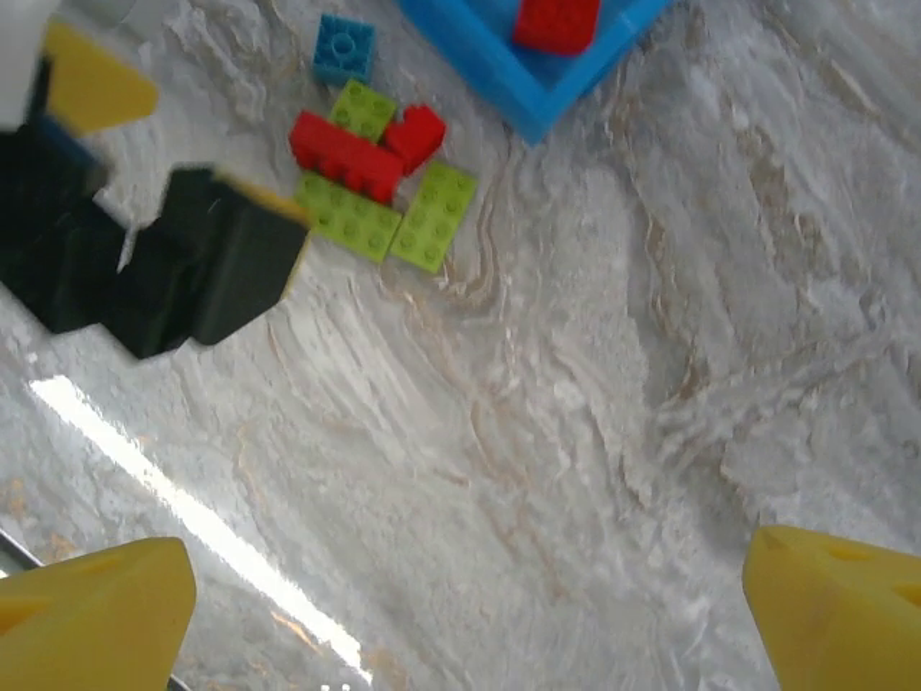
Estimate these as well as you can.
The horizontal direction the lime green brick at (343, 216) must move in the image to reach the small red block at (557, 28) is right.
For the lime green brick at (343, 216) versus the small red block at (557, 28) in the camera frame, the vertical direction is down.
